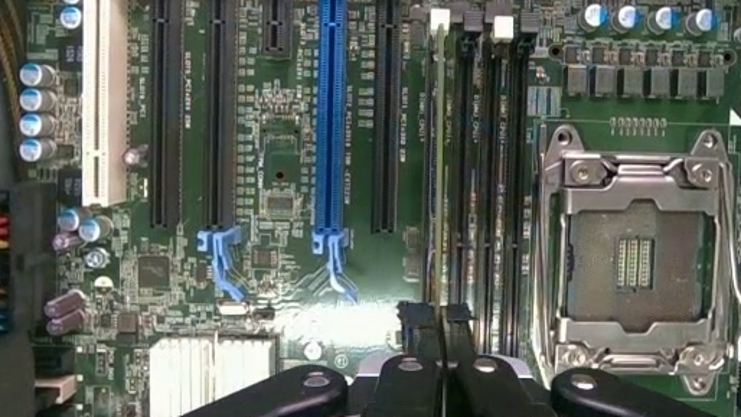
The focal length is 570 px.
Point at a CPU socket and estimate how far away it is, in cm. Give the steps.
Location: (636, 289)
Edge pixels: (636, 372), (644, 153)
Apparent size = √((644 - 636)² + (372 - 153)²) = 219 px
Physical size ≈ 8.3 cm
Distance from the camera = focal length × physical size / apparent size = 570 × 8.3 / 219 = 21.6 cm
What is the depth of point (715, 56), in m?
0.216
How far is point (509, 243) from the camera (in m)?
0.216
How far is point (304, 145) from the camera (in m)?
0.215
